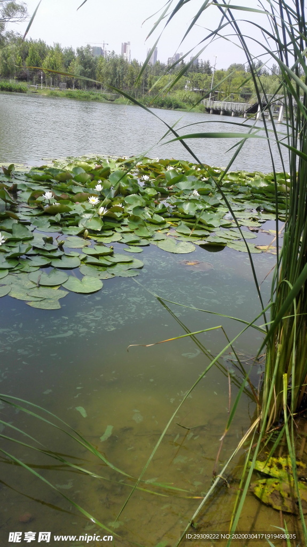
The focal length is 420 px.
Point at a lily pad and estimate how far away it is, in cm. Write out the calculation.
Pixel: (83, 284)
Endpoints: (62, 283), (102, 285)
Apparent size = √((102 − 62)² + (285 − 283)²) = 40 px
Physical size ≈ 19.0 cm
Depth = focal length × physical size / apparent size = 420 × 19.0 / 40 = 199.5 cm
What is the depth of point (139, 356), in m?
1.774
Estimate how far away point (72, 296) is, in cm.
194.4
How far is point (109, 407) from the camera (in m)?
1.640
